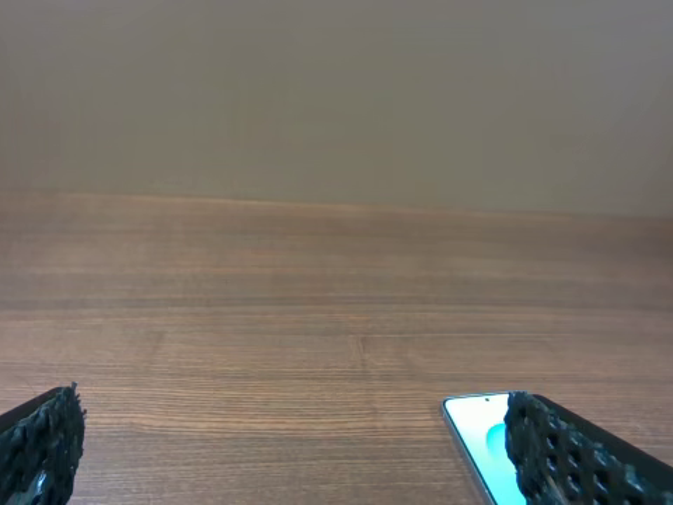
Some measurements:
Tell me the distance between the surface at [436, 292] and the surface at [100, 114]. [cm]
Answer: 43.9 cm
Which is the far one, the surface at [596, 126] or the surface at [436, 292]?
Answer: the surface at [596, 126]
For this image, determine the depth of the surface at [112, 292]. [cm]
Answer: 39.9 cm
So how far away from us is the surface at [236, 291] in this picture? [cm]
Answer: 42.4 cm
